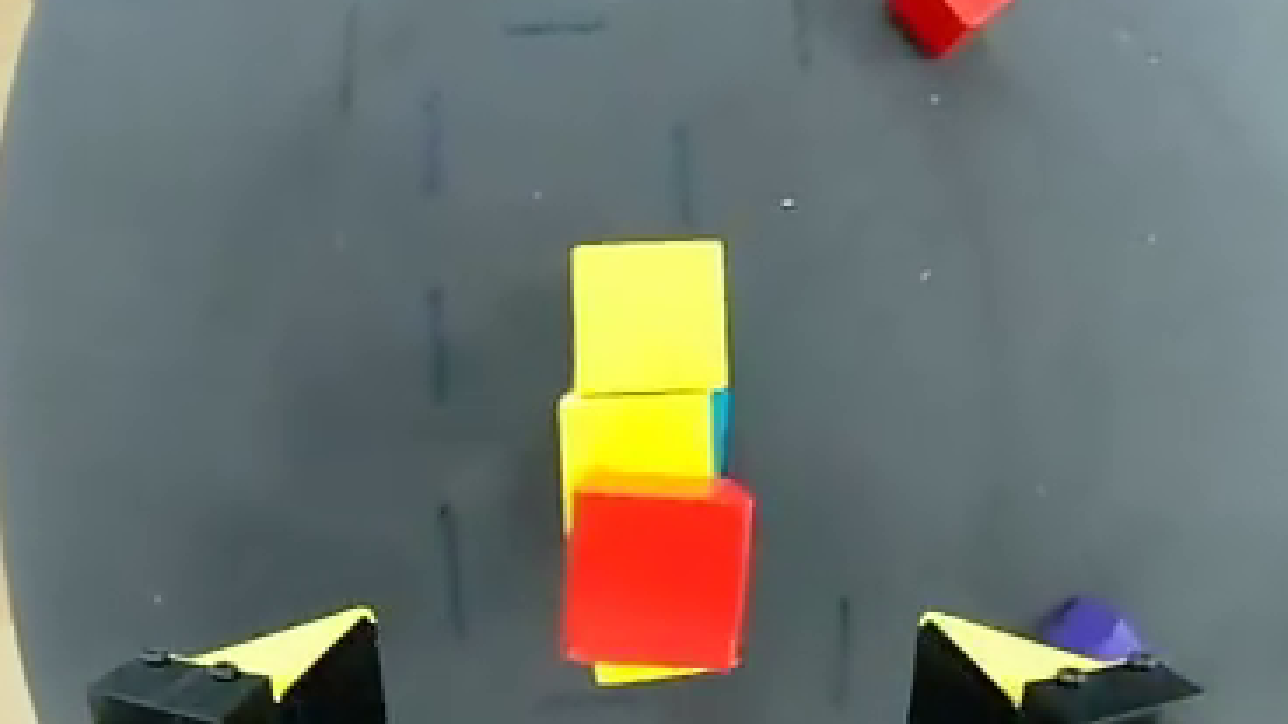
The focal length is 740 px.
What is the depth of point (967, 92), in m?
0.244
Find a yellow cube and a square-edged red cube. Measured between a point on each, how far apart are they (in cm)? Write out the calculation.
Yellow cube: at (645, 295), depth: about 14.8 cm
Square-edged red cube: at (659, 547), depth: about 11.9 cm
Offset in the image plane: about 4.4 cm
Depth offset = 14.8 - 11.9 = 2.9 cm
Straight-line distance = sqrt(offset in the image plane^2 + depth offset^2) = sqrt(4.4^2 + 2.9^2) = 5.3 cm
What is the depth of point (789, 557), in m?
0.236
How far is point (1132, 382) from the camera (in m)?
0.243
